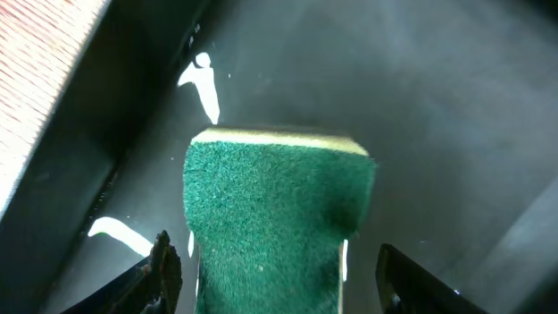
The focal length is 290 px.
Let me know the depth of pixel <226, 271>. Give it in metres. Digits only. 0.091
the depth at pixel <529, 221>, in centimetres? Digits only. 11.6
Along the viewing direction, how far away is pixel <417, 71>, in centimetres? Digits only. 10.8
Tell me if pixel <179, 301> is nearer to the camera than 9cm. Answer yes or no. No
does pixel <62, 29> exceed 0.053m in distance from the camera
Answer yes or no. Yes
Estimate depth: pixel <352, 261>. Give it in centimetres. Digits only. 12.0
